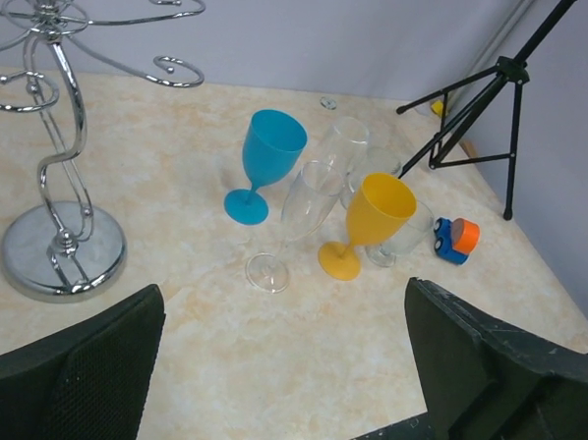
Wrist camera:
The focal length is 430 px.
Robot self-check: advance 79 centimetres in gripper direction; still short of the blue goblet? (Y/N)

N

What is the lateral distance, with direction, from the gripper tips to the blue goblet? (in cm) Roughly is fine.

3 to the left

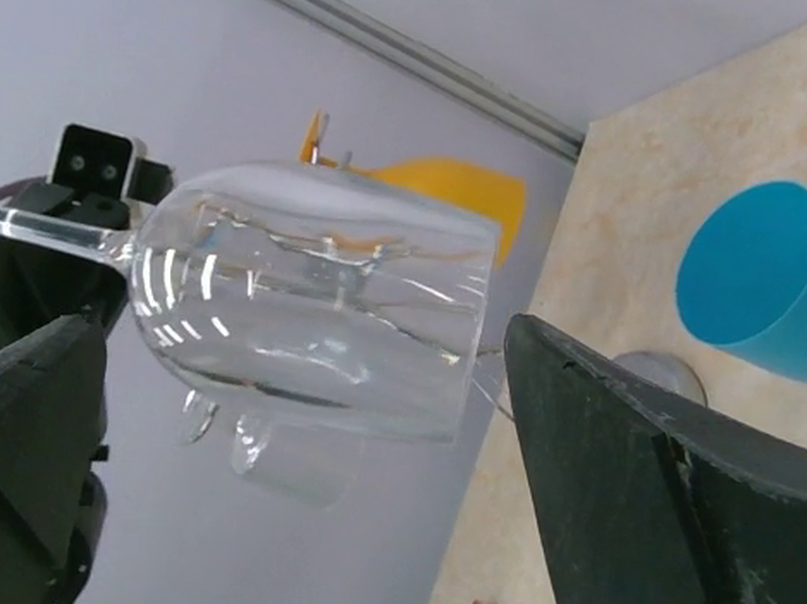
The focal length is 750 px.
Robot self-check: advance 20 centimetres in gripper direction; still short of the blue goblet? (Y/N)

N

What is the lateral distance, with direction, from the gripper tips to the blue goblet? (in cm) Roughly is fine.

24 to the right

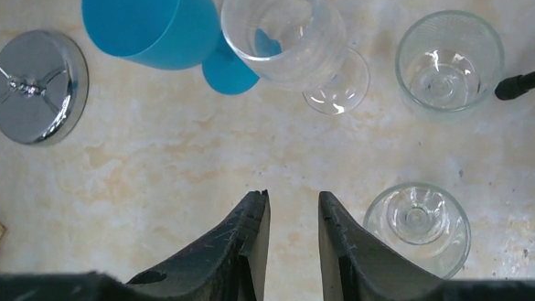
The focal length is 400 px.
Robot self-check: advance 42 centimetres in gripper direction; still short of the blue cup? (Y/N)

N

What is the lateral distance, with direction, from the gripper tips to the blue cup? (in cm) Roughly is fine.

12 to the left

